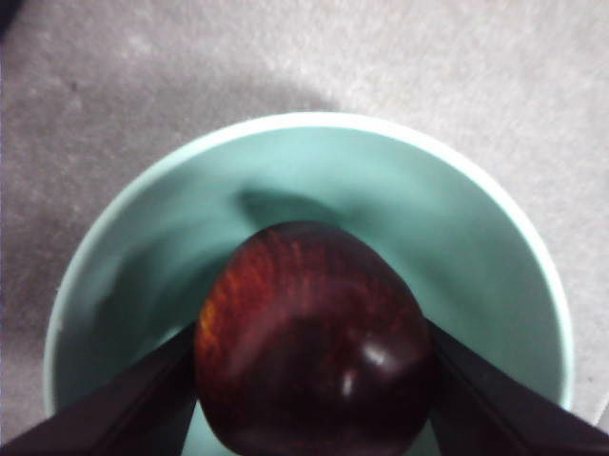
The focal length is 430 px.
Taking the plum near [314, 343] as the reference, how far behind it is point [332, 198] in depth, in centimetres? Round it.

5

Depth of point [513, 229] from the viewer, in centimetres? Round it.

10

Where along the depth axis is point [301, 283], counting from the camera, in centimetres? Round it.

9

